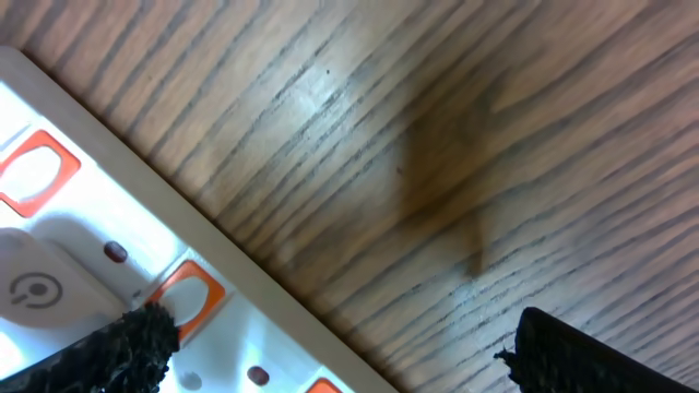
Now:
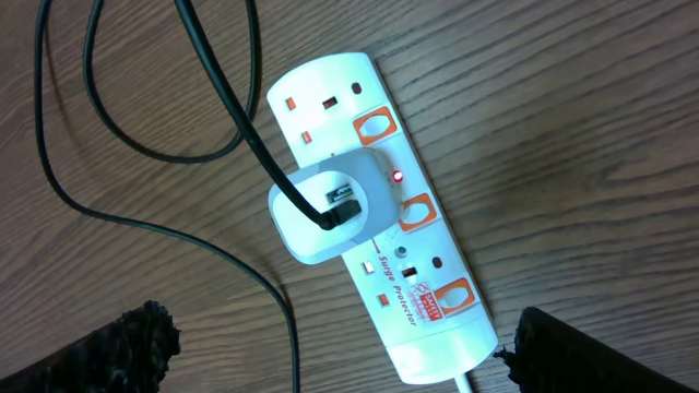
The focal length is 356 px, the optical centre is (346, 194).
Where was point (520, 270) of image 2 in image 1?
[420, 313]
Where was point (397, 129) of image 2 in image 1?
[81, 164]
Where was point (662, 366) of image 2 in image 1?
[697, 383]
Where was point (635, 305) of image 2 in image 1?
[618, 304]
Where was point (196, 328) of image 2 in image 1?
out of view
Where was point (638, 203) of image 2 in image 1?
[559, 135]
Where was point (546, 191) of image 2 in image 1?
[403, 171]
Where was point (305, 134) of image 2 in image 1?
out of view
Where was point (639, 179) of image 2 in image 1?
[544, 92]
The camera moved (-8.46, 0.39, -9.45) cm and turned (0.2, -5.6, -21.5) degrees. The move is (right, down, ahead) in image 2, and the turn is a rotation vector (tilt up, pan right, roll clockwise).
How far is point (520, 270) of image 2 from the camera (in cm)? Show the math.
Same point in image 1: (420, 313)
Lens distortion: small
Corrected for the turn = (420, 313) rotated by (-0.2, 5.6, 21.5) degrees = (406, 342)
Shift in x = 406 - 520 = -114 px
Pixels from centre = 406 - 346 = 60 px
Depth = (focal length × move right - pixels from centre × move ahead) / shift = (356 × (-8.46) - 60 × (-9.45)) / (-114) = (-3011.76 - (-567)) / (-114) = -2444.76 / (-114) = 21.4 cm
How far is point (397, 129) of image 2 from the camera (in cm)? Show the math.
Same point in image 1: (81, 164)
Lens distortion: small
Corrected for the turn = (81, 164) rotated by (-0.2, 5.6, 21.5) degrees = (158, 84)
Shift in x = 158 - 397 = -239 px
Pixels from centre = 158 - 346 = -188 px
Depth = (focal length × move right - pixels from centre × move ahead) / shift = (356 × (-8.46) - (-188) × (-9.45)) / (-239) = (-3011.76 - 1776.6) / (-239) = -4788.36 / (-239) = 20.0 cm
